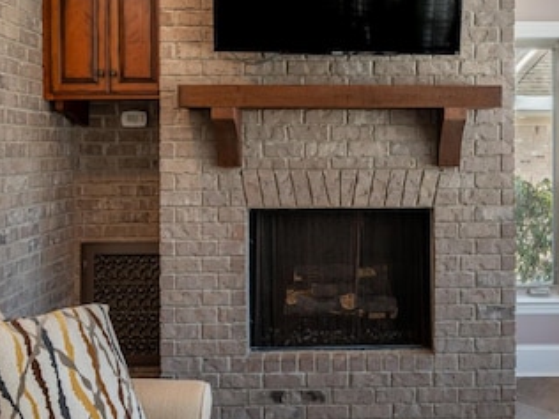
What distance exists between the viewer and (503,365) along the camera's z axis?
2575 millimetres

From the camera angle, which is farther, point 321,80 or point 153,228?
point 153,228

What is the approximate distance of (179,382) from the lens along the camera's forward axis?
1.95 m

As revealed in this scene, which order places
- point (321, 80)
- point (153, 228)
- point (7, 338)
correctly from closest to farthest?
point (7, 338) → point (321, 80) → point (153, 228)

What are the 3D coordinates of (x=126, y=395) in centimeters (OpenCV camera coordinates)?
(-47, 57, 178)

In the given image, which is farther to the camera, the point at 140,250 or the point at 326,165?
the point at 140,250

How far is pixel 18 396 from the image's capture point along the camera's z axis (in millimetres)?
1581

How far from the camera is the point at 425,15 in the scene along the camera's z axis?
232 centimetres

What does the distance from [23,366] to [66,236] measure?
5.23ft

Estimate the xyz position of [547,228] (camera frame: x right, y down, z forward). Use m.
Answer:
(1.68, 0.12, 3.17)

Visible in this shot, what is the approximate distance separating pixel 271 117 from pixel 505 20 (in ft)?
4.10

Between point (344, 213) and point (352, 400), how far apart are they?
915mm

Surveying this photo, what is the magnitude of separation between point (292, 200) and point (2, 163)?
1323 millimetres

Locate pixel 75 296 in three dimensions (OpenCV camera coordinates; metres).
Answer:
(-1.14, 0.48, 3.23)

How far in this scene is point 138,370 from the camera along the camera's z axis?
3181mm

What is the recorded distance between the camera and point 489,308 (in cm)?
256

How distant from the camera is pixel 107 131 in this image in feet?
10.2

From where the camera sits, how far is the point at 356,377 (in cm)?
265

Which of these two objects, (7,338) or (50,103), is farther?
(50,103)

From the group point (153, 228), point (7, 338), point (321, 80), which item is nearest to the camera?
point (7, 338)

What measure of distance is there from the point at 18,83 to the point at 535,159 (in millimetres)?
2896

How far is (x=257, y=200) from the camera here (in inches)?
103

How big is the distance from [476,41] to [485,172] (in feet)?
2.12
